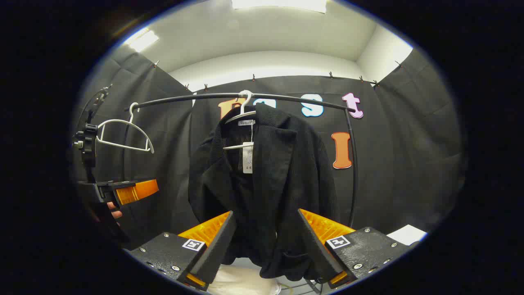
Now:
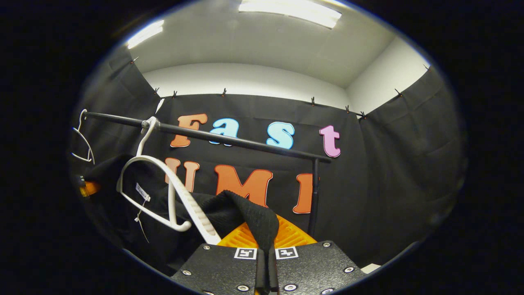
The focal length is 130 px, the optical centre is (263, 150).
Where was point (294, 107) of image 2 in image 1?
[317, 81]
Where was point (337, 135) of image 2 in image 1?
[357, 100]
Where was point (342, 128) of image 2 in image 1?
[360, 94]
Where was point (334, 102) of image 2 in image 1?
[349, 73]
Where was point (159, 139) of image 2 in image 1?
[204, 125]
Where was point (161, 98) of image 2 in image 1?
[193, 92]
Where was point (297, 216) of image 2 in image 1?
[340, 170]
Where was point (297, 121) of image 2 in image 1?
[322, 92]
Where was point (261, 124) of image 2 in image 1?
[294, 97]
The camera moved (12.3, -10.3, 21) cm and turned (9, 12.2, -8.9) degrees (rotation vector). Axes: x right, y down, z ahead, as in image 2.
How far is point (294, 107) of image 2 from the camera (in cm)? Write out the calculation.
In image 1: (317, 81)
Lens distortion: too large to triangulate
Depth ≈ 102.0 cm
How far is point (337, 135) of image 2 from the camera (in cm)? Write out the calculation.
In image 1: (357, 100)
Lens distortion: too large to triangulate
Depth ≈ 92.9 cm
